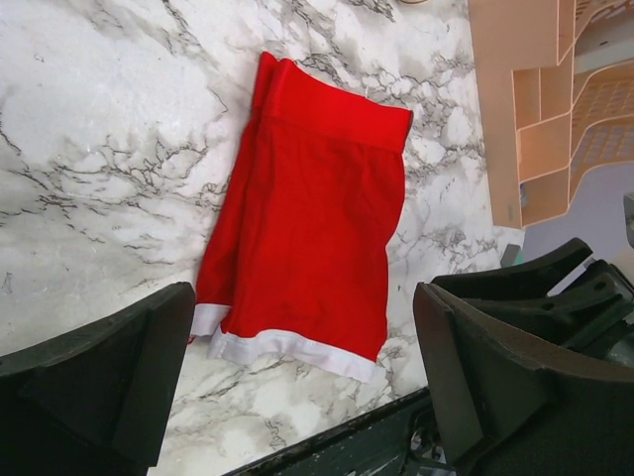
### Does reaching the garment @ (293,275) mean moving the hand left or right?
left

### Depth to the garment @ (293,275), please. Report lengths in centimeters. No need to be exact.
approx. 27 centimetres

